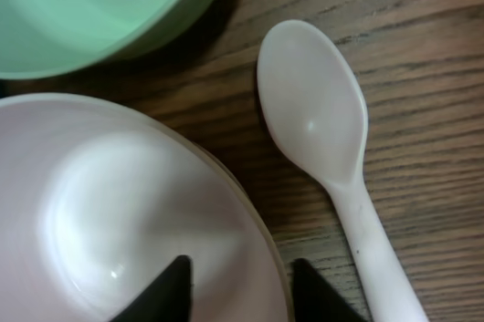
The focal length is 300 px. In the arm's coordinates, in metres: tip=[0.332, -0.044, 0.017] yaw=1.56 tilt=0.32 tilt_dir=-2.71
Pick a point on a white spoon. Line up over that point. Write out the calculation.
White spoon: at (310, 95)
Where the gripper would land: (247, 245)
Gap right in the picture ≈ 0.021 m
Gap up in the picture ≈ 0.055 m
Picture right, in the arm's axes = (cos(yaw), sin(yaw)) = (cos(1.56), sin(1.56)) = (0.011, 1.000)
Picture up, in the arm's axes = (-sin(yaw), cos(yaw)) = (-1.000, 0.011)
Move = gap right × picture right + gap up × picture up = 0.021 × (0.011, 1.000) + 0.055 × (-1.000, 0.011) = (-0.055, 0.022) m
New position = tip + move = (0.332, -0.044) + (-0.055, 0.022) = (0.277, -0.022) m
Distance to move = √((-0.055)² + 0.022²) = 0.059 m
Lined up already (within 0.02 m)? 0.059 ≥ 0.02, so no
